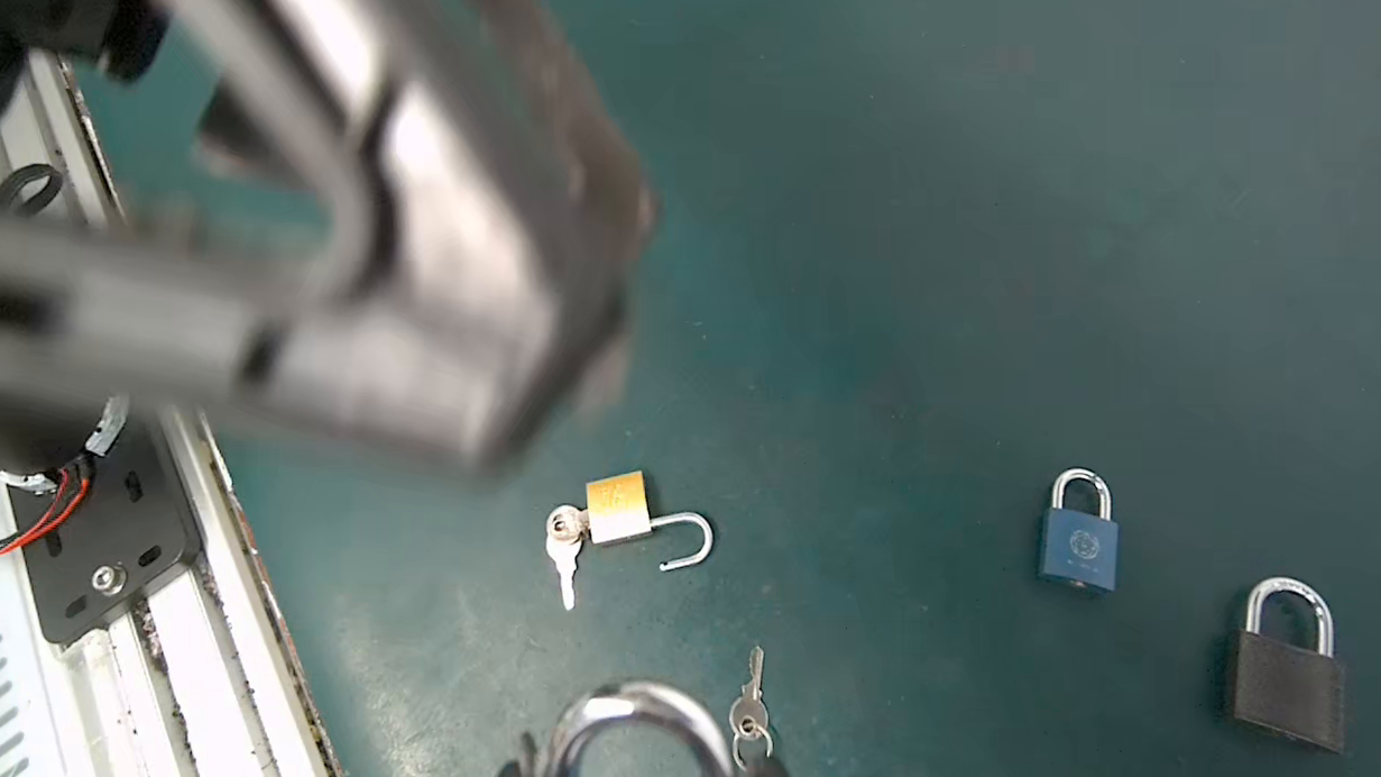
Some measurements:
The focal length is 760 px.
left or right: which way should the black padlock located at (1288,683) move to be centred horizontally in the shot? -> left
Across the image, toward the black padlock, which way does the key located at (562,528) need to go? Left or right? -> right
To be placed on the black padlock, does the key have to go down or up in the frame? -> down
